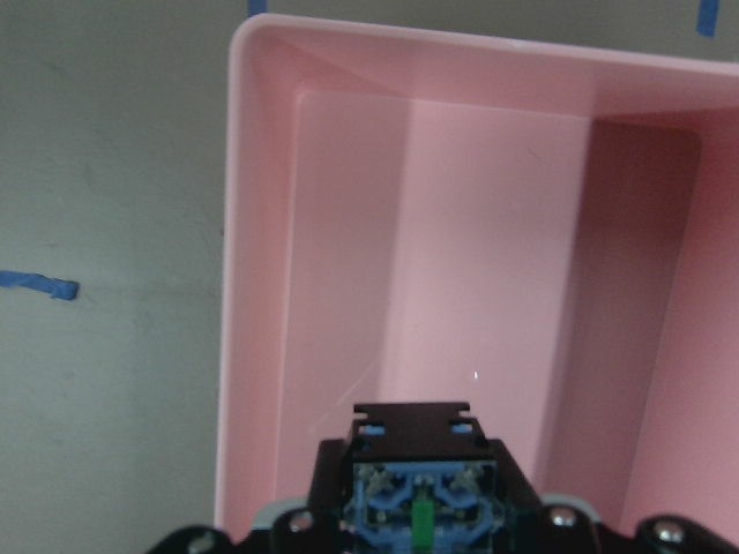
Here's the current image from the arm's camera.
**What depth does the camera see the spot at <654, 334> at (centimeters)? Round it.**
31 cm.

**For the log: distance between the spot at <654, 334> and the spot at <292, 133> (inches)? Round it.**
9 in.

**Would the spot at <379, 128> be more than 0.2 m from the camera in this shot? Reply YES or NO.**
YES.

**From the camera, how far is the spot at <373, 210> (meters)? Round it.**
0.29 m.

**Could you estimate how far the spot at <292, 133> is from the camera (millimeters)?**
283 mm.

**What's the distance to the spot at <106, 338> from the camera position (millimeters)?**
314 mm.

